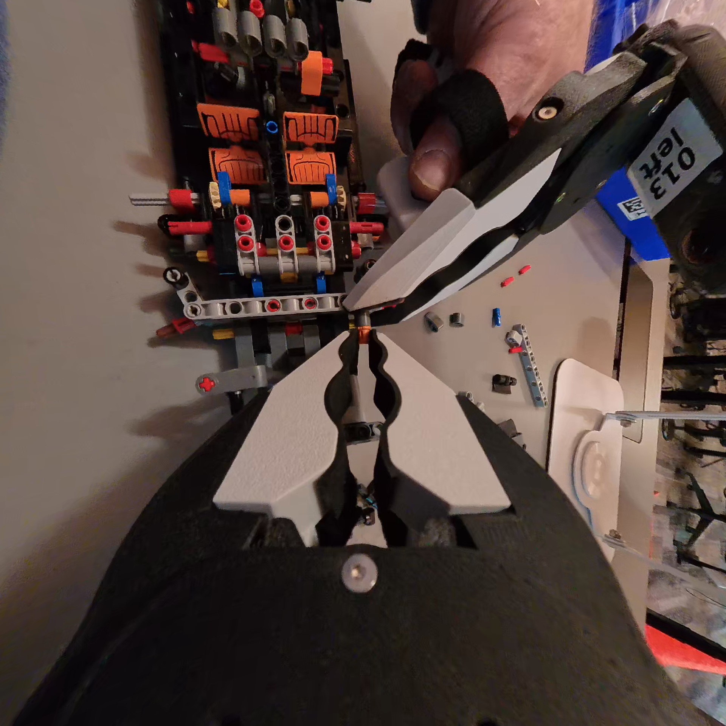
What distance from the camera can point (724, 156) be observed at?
11.6 centimetres

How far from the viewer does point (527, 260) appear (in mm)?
301

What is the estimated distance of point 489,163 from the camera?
0.381ft

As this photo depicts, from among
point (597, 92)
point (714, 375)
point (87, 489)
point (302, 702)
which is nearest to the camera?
point (302, 702)

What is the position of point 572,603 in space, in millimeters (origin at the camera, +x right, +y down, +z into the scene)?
(34, 39, 49)

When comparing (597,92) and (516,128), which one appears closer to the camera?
(597,92)

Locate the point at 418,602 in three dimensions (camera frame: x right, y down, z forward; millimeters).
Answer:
(8, 36, 46)

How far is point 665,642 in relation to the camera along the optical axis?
76.57 inches

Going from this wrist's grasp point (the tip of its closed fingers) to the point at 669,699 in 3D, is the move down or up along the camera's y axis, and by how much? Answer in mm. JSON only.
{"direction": "down", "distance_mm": 60}

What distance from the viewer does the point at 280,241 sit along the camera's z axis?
0.422 ft

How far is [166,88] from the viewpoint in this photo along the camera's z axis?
0.474 feet

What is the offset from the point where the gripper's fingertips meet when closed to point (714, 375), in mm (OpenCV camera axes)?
(3268, 133, 2683)

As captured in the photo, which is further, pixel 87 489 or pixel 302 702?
pixel 87 489

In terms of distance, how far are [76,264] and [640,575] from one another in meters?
0.672

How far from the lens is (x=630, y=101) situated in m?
0.112

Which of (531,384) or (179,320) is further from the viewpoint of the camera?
(531,384)

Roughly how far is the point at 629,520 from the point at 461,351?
1.272 feet

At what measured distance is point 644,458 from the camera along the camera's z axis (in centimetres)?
44.1

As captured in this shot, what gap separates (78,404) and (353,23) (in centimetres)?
27.8

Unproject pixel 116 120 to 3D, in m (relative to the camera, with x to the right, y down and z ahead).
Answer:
(-0.110, -0.108, 0.135)

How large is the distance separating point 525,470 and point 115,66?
22.5 centimetres

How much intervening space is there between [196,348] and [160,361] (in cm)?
1.6

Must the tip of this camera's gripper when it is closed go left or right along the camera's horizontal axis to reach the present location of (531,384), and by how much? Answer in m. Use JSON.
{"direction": "right", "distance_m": 0.162}

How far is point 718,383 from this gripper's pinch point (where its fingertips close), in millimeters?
4460

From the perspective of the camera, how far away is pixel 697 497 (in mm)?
2974

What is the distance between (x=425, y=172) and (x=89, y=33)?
6.18 inches

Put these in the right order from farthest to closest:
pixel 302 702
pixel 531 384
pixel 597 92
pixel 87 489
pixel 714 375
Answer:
1. pixel 714 375
2. pixel 531 384
3. pixel 87 489
4. pixel 597 92
5. pixel 302 702
